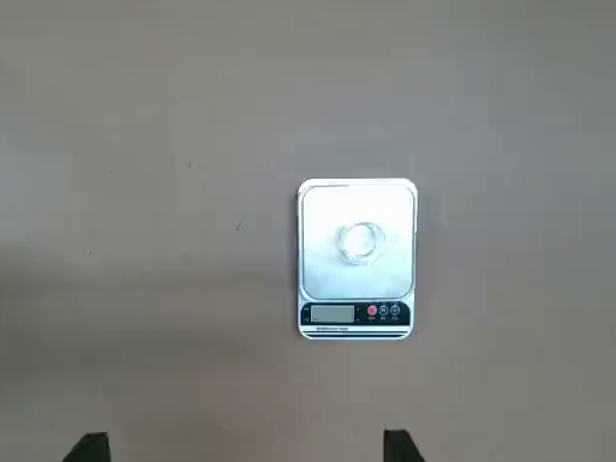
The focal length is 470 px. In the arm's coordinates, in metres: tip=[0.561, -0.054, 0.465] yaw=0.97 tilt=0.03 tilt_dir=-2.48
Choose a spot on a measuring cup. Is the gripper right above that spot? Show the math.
Measuring cup: pixel (360, 238)
Going straight down, the gripper lands at: (282, 276)
Error right in the picture ≈ 0.096 m
Error up in the picture ≈ 0.050 m
Picture right, in the arm's axes = (cos(yaw), sin(yaw)) = (cos(0.97), sin(0.97)) = (0.565, 0.825)
Picture up, in the arm's axes = (-sin(yaw), cos(yaw)) = (-0.825, 0.565)
Move = error right × picture right + error up × picture up = 0.096 × (0.565, 0.825) + 0.050 × (-0.825, 0.565) = (0.013, 0.107) m
Target = tip + move = (0.561, -0.054) + (0.013, 0.107) = (0.574, 0.053) m
Length of the move = √(0.013² + 0.107²) = 0.108 m
Lined up (within 0.02 m)? 0.108 ≥ 0.02, so no
